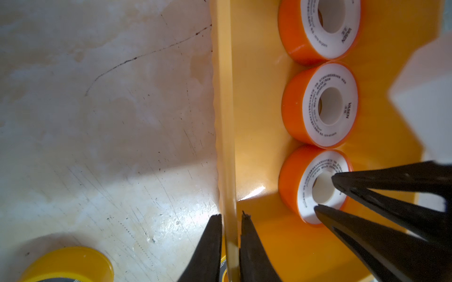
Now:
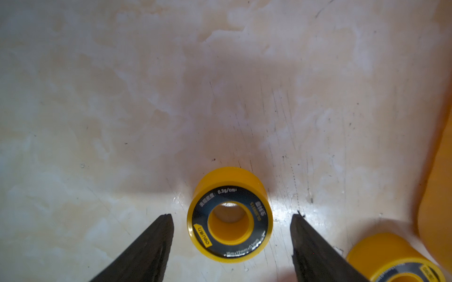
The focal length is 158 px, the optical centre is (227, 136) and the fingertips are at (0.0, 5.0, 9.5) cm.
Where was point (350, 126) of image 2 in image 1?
[161, 171]
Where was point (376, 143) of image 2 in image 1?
[188, 175]
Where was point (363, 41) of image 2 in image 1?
[142, 104]
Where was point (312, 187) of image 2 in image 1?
[148, 230]
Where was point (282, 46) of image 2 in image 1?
[63, 128]
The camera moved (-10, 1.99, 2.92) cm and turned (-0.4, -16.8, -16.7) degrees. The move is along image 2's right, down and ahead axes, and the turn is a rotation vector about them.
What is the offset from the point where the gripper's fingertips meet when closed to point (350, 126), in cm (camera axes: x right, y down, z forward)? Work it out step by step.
Same point in image 1: (161, 171)
Lens distortion: small
Without the rotation = (161, 171) rotated by (0.4, 16.8, 16.7) degrees = (204, 155)
Parallax in x = 204 − 350 = -146 px
Pixels from centre = 204 − 227 = -23 px
Depth = (focal length × move right − pixels from centre × move ahead) ÷ parallax = (158 × (-10) − (-23) × 2.92) ÷ (-146) = (-1580 − (-67.16)) ÷ (-146) = -1512.84 ÷ (-146) = 10.4 cm
Right of the camera = (x − centre x) × depth ÷ focal length = (350 − 227) × 10.4 ÷ 158 = 8.1 cm
Down from the camera = (y − centre y) × depth ÷ focal length = (126 − 136) × 10.4 ÷ 158 = -0.7 cm
From the fingertips = (right, down, depth) − fingertips = (8.1, -0.7, 10.4) − (0.0, 5.0, 9.5) = (8.1, -5.7, 0.9) cm
Between the fingers? no
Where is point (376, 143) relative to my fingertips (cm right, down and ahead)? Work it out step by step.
Same point in image 1: (188, 175)
Lens distortion: small
Without the rotation = (188, 175) rotated by (0.4, 16.8, 16.7) degrees = (226, 167)
Parallax in x = 226 − 376 = -150 px
Pixels from centre = 226 − 227 = -1 px
Depth = (focal length × move right − pixels from centre × move ahead) ÷ parallax = (158 × (-10) − (-1) × 2.92) ÷ (-150) = (-1580 − (-2.92)) ÷ (-150) = -1577.08 ÷ (-150) = 10.5 cm
Right of the camera = (x − centre x) × depth ÷ focal length = (376 − 227) × 10.5 ÷ 158 = 9.9 cm
Down from the camera = (y − centre y) × depth ÷ focal length = (143 − 136) × 10.5 ÷ 158 = 0.5 cm
From the fingertips = (right, down, depth) − fingertips = (9.9, 0.5, 10.5) − (0.0, 5.0, 9.5) = (9.9, -4.5, 1.0) cm
Between the fingers? no
